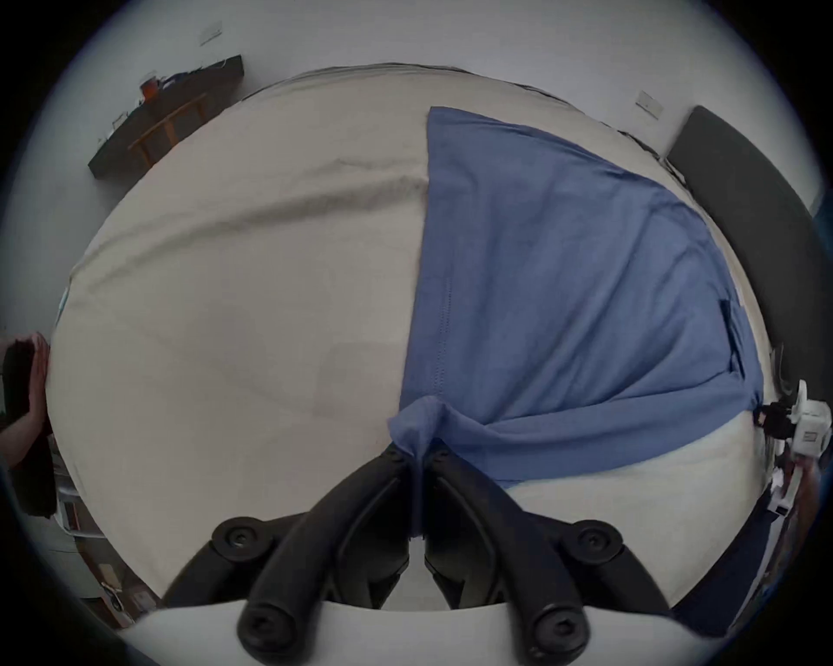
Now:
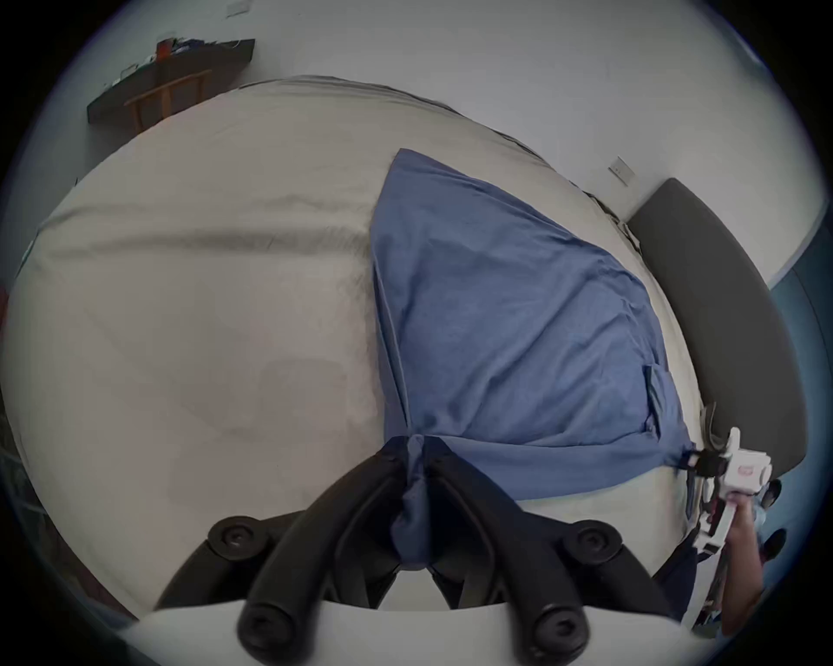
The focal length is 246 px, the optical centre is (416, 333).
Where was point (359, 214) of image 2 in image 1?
[413, 166]
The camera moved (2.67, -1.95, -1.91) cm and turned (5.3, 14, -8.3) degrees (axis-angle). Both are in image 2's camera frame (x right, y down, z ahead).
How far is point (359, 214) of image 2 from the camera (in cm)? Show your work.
Same point in image 1: (413, 166)
Lens distortion: too large to triangulate
Depth by eye ≈ 21.7 cm
